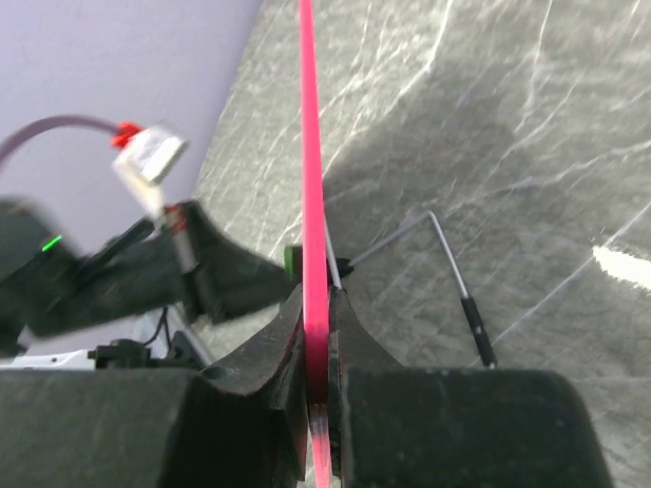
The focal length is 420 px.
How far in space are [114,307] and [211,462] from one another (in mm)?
298

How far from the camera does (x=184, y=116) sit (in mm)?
779

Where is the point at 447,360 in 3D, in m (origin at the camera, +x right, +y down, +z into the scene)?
(0.099, 0.095, 0.332)

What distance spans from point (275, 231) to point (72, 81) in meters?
0.43

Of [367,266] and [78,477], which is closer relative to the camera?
[78,477]

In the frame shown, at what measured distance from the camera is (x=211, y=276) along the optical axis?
12.46 inches

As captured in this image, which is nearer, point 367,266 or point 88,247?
point 367,266

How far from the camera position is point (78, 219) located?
738mm

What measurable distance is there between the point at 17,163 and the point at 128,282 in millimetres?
526

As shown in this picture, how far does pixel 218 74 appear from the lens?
78.9 cm

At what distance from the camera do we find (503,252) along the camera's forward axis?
12.49 inches

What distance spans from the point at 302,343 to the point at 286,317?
0.052ft

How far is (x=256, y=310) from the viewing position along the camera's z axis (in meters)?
0.34

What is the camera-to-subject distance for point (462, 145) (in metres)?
0.37

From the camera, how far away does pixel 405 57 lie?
0.45 m

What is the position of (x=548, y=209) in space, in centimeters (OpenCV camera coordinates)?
(16.4, -2.6, 29.9)

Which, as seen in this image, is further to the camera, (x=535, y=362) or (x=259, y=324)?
(x=259, y=324)

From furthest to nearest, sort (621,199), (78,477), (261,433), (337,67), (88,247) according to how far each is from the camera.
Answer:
(88,247), (337,67), (621,199), (261,433), (78,477)

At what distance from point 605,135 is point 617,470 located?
0.22m

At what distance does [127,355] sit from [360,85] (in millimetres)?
456

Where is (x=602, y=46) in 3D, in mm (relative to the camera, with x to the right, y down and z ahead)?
(203, -145, 294)

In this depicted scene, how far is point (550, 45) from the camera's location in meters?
0.33

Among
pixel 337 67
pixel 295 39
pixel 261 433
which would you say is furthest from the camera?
pixel 295 39
